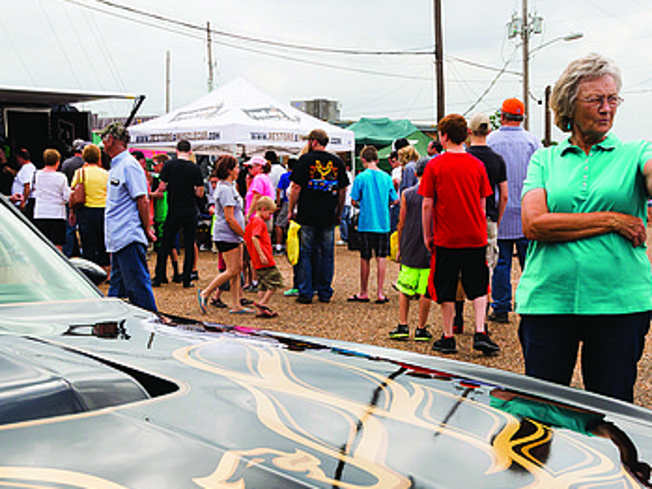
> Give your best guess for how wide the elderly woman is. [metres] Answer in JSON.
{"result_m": 0.39}
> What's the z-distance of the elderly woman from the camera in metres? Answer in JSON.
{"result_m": 3.40}
